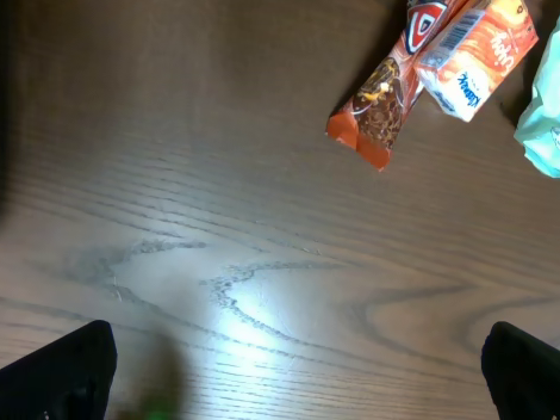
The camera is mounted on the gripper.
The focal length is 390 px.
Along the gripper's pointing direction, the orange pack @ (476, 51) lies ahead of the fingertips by 0.181 m.
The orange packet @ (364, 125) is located 0.184 m from the end effector's fingertips.
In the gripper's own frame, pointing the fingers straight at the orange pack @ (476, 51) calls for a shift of 0.109 m to the right and 0.053 m up.
